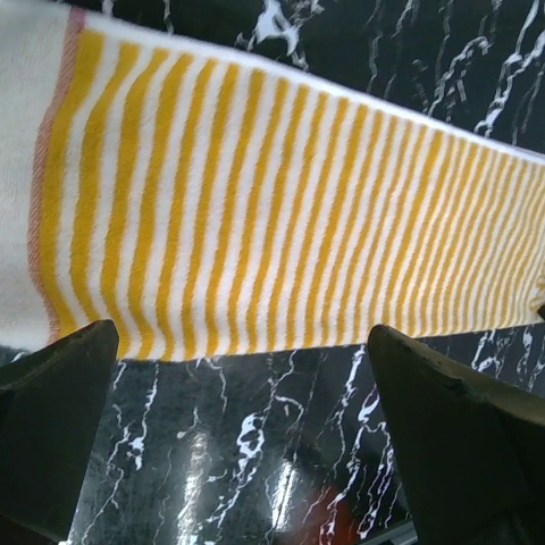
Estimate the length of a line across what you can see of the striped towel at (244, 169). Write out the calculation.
Real size ~ 17.7 cm
Edges: (240, 352), (248, 56)
Size in the image = sqrt((248 - 240)**2 + (352 - 56)**2) = 296 px
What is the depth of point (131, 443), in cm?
28.9
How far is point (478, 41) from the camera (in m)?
0.324
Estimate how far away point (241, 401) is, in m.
0.326
